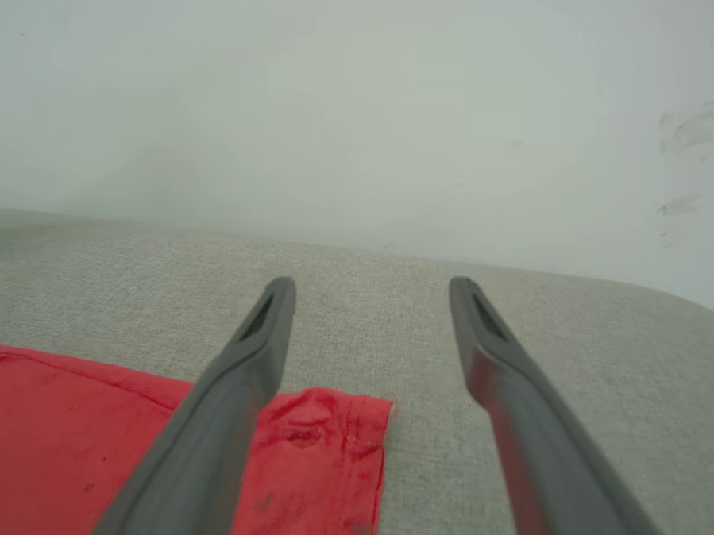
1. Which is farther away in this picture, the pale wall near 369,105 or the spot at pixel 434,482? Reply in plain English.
Checking the pale wall near 369,105 against the spot at pixel 434,482, the farther from the camera turns out to be the pale wall near 369,105.
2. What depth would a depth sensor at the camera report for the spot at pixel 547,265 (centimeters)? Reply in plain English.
From the viewpoint of this photo, the spot at pixel 547,265 is 51.7 cm away.
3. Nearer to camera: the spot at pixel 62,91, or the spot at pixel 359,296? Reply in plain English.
For the spot at pixel 62,91 versus the spot at pixel 359,296, closer to the camera is the spot at pixel 359,296.
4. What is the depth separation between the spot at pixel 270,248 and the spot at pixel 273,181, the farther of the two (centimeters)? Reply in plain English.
The difference in camera distance, the spot at pixel 273,181 minus the spot at pixel 270,248, is 18.2 cm.
